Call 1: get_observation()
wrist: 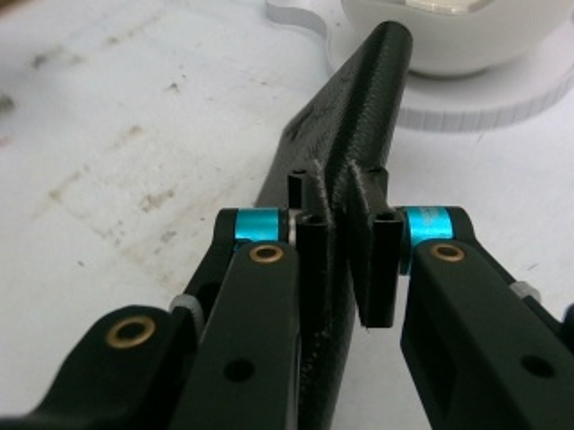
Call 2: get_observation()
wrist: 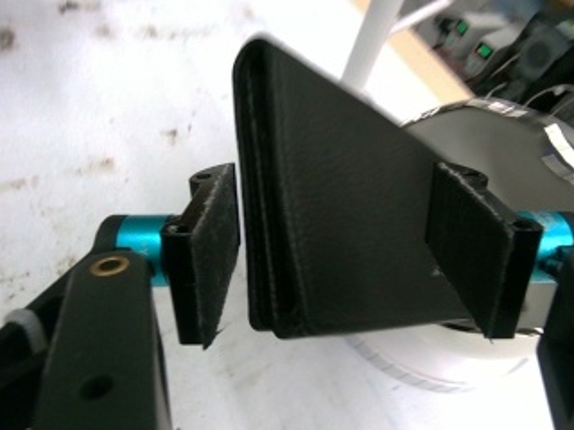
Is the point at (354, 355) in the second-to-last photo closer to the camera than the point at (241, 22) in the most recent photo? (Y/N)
Y

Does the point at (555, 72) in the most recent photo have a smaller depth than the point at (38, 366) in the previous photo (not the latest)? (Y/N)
N

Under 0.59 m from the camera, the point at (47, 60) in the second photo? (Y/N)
Y

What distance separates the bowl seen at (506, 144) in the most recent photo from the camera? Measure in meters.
0.199

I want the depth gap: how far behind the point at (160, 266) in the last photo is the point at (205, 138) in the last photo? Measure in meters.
0.211

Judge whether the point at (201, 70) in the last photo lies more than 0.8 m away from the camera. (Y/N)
N

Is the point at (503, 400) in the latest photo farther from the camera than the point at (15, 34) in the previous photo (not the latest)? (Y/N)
N

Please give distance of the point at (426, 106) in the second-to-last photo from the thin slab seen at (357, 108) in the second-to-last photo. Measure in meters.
0.104

